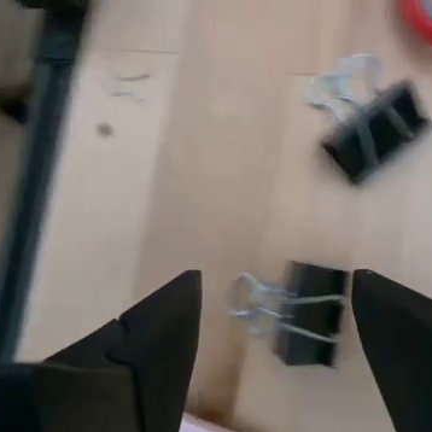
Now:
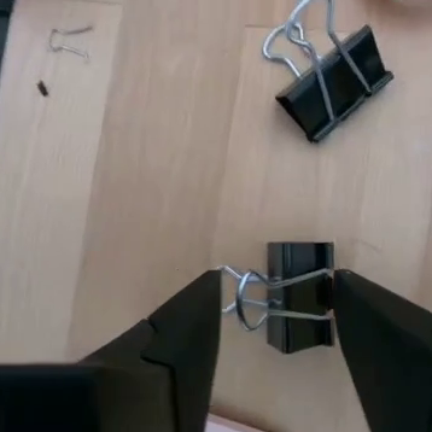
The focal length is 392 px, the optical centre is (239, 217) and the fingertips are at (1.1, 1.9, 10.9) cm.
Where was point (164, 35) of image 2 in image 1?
[216, 82]
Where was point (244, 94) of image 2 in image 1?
[290, 137]
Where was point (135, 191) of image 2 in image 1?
[186, 218]
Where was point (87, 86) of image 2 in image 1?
[144, 128]
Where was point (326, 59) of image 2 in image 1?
[368, 110]
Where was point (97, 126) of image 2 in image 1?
[152, 162]
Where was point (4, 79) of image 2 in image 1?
[69, 121]
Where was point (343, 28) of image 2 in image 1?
[385, 83]
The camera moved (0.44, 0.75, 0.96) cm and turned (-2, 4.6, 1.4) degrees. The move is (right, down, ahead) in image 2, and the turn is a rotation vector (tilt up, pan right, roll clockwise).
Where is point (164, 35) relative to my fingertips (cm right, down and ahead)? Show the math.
Match in image 1: (216, 82)
Lens distortion: small
Corrected for the turn = (216, 82) rotated by (2, -4.6, -1.4) degrees = (180, 66)
Disparity in y = 66 - 35 = 31 px
Pixels from centre = 66 - 217 = -151 px
Depth = (focal length × move down - pixels from centre × move ahead) / disparity = (392 × 0.75 - (-151) × 0.96) / 31 = (294 - (-144.96)) / 31 = 438.96 / 31 = 14.2 cm
Right of the camera = (x - centre x) × depth / focal length = (164 - 239) × 14.2 / 392 = -2.7 cm
Down from the camera = (y - centre y) × depth / focal length = (35 - 217) × 14.2 / 392 = -6.6 cm
From the fingertips = (right, down, depth) - fingertips = (-2.7, -6.6, 14.2) - (1.1, 1.9, 10.9) = (-3.8, -8.5, 3.3) cm
Between the fingers? no
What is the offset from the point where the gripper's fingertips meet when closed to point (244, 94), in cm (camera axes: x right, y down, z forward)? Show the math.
Match in image 1: (290, 137)
Lens distortion: small
Corrected for the turn = (290, 137) rotated by (2, -4.6, -1.4) degrees = (256, 122)
Disparity in y = 122 - 94 = 28 px
Pixels from centre = 122 - 217 = -95 px
Depth = (focal length × move down - pixels from centre × move ahead) / disparity = (392 × 0.75 - (-95) × 0.96) / 28 = (294 - (-91.2)) / 28 = 385.2 / 28 = 13.8 cm
Right of the camera = (x - centre x) × depth / focal length = (244 - 239) × 13.8 / 392 = 0.2 cm
Down from the camera = (y - centre y) × depth / focal length = (94 - 217) × 13.8 / 392 = -4.3 cm
From the fingertips = (right, down, depth) - fingertips = (0.2, -4.3, 13.8) - (1.1, 1.9, 10.9) = (-0.9, -6.2, 2.9) cm
Between the fingers? no
